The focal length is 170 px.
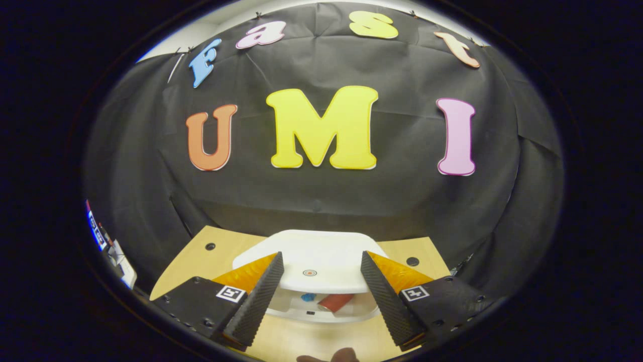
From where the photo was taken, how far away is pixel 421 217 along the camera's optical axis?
1.679 ft

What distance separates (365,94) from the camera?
36.8 cm

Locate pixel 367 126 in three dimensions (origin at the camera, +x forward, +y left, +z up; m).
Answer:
(0.413, -0.137, 0.224)

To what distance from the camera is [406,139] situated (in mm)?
405

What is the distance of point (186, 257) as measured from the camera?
47.5cm

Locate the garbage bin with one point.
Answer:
[321, 309]

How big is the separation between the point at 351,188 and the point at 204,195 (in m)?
0.632

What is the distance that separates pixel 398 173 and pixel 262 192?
0.454 metres

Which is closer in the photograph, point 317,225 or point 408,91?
point 408,91

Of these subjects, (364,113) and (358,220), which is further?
(358,220)

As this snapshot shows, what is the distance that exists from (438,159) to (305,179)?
0.438 meters

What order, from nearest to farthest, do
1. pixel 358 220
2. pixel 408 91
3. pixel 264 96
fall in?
pixel 408 91, pixel 264 96, pixel 358 220

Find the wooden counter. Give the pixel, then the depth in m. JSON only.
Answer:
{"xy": [200, 256], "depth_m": 0.499}

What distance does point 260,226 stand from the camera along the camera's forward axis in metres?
0.634

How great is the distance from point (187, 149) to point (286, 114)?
49.3 cm

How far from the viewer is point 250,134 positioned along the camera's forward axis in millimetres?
472

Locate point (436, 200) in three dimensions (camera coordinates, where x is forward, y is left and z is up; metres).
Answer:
(0.471, -0.411, -0.014)

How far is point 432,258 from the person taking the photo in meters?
0.455

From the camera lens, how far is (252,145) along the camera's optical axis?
0.488 meters
